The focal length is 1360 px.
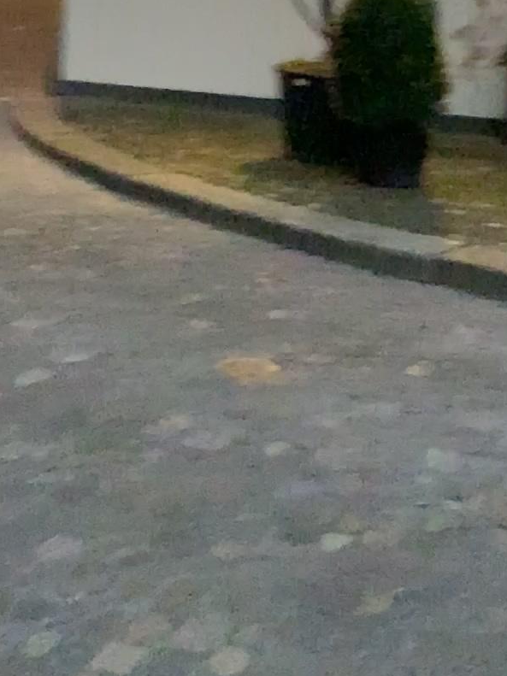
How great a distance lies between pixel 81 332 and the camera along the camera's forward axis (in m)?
4.27

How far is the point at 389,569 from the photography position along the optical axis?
9.38ft

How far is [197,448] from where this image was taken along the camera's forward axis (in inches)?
134

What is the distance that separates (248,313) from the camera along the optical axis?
15.2 ft

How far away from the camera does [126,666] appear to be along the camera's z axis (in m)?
2.43

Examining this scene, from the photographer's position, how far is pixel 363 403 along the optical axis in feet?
12.5

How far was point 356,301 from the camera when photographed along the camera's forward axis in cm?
493

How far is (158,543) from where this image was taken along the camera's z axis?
2900 millimetres
